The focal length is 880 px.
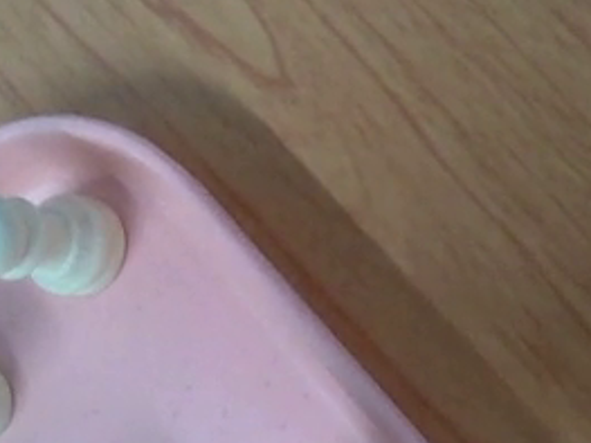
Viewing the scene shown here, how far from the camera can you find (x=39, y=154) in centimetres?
14.3

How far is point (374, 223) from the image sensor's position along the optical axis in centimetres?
13.1

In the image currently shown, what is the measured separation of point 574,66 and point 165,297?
0.230ft

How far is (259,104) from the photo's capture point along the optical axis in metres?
0.140

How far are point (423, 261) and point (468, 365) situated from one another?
0.054 feet

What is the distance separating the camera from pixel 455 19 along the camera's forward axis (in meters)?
0.129

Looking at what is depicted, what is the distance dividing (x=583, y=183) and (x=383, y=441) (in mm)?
45

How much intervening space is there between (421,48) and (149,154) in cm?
4.2

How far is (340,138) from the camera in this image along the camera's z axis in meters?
0.135

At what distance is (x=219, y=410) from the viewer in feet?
0.443

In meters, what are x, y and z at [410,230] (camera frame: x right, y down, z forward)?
(0.017, 0.002, 0.129)

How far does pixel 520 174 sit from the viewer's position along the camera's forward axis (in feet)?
0.406

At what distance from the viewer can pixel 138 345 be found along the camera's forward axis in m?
0.142

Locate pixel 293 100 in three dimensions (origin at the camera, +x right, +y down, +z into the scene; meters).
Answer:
(0.000, -0.018, 0.138)

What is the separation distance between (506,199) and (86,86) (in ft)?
0.241

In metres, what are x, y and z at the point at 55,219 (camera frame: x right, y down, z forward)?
(-0.035, 0.000, 0.133)

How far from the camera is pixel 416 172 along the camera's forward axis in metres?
0.129
